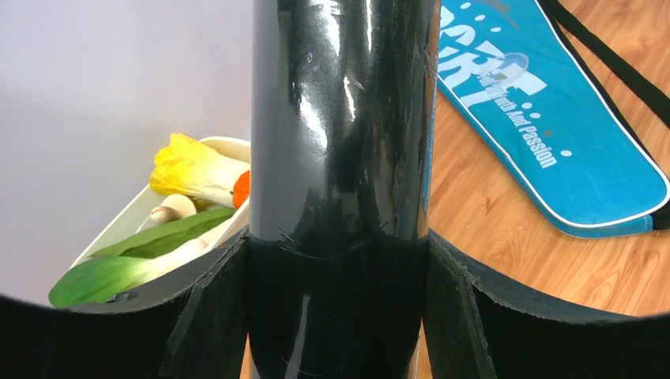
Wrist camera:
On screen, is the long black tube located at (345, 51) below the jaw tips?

No.

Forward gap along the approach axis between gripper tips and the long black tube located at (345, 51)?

It's 0.8cm.

